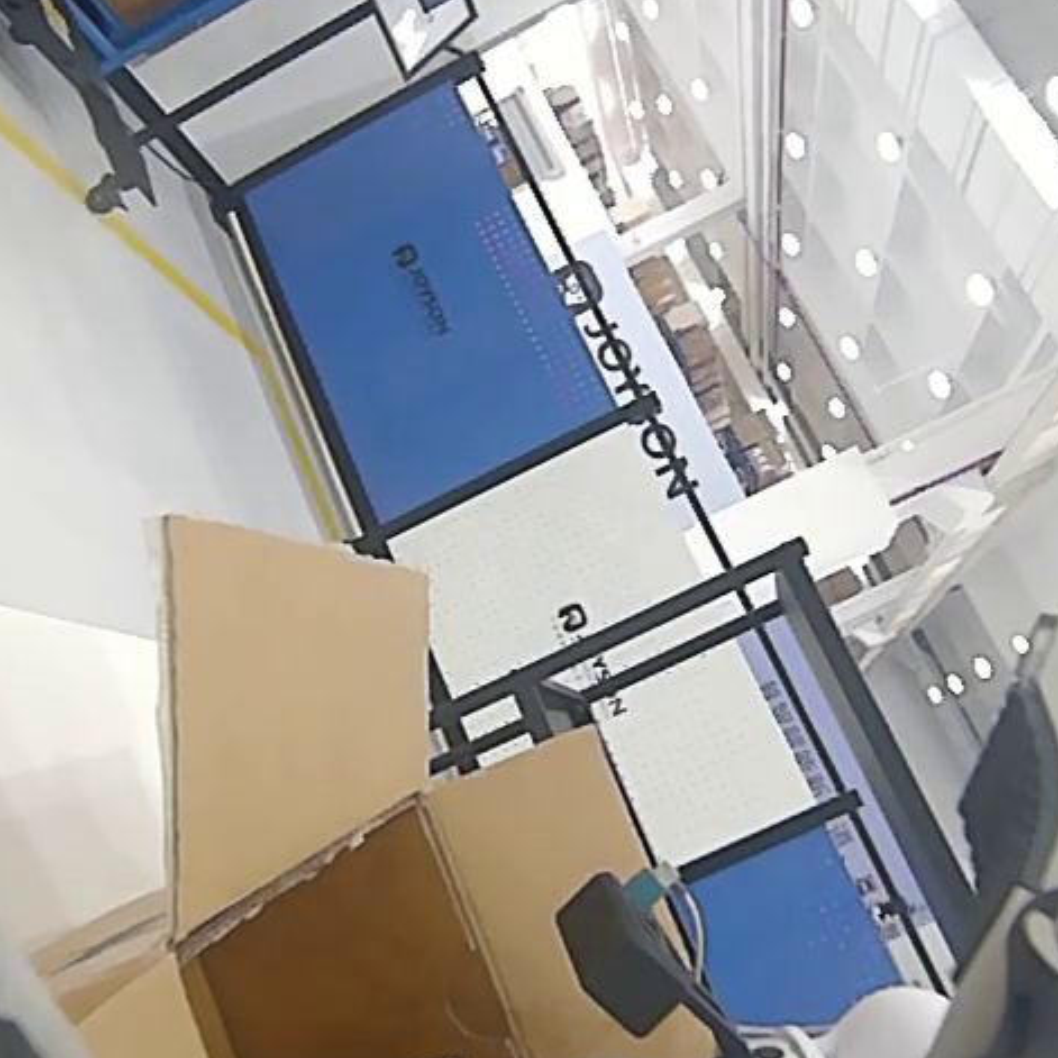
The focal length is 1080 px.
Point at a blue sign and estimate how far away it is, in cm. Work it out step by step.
Position in the image: (434, 329)
Opposite edges: (304, 353), (534, 245)
Size in the image = √((534 − 304)² + (353 − 245)²) = 254 px
True size ≈ 86.5 cm
Distance = focal length × true size ÷ size in the image = 1080 × 86.5 ÷ 254 = 367.8 cm
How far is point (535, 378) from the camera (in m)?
3.528
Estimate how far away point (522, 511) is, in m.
3.474
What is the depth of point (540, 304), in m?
3.568
